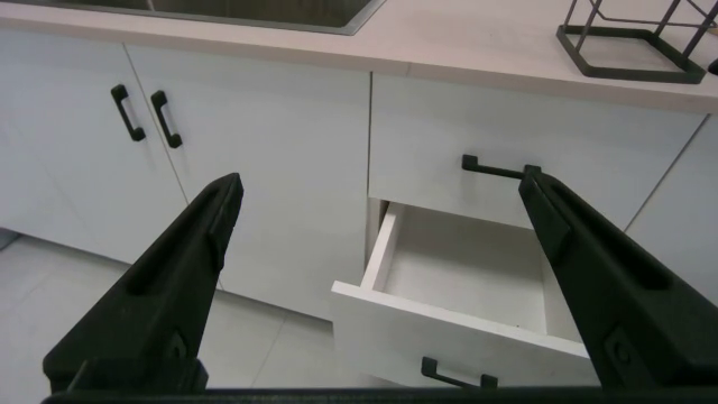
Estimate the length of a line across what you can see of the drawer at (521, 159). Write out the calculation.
Physical size: about 36.8 cm
Endpoints: (371, 140), (660, 177)
Size in the image = sqrt((660 - 371)^2 + (177 - 140)^2) = 291 px
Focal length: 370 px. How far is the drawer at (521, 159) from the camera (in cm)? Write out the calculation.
Depth = focal length * physical size / size in the image = 370 * 36.8 / 291 = 46.8 cm
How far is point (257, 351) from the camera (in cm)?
92.5
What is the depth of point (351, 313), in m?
0.49
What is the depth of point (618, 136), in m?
0.43
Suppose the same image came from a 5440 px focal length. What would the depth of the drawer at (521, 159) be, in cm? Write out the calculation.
Depth = focal length * physical size / size in the image = 5440 * 36.8 / 291 = 687.9 cm
